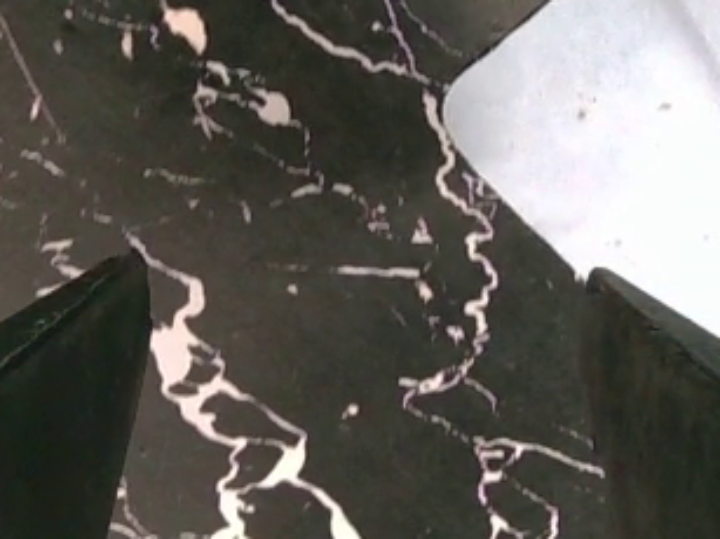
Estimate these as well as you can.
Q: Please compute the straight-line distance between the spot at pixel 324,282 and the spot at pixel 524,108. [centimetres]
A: 5.6 centimetres
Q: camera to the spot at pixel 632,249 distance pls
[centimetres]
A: 19.9 centimetres
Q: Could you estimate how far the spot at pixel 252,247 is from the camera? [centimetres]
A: 18.8 centimetres
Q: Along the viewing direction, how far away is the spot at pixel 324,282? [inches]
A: 7.7 inches
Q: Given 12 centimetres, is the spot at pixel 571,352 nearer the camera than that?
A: no
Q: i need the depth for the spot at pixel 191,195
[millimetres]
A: 179 millimetres
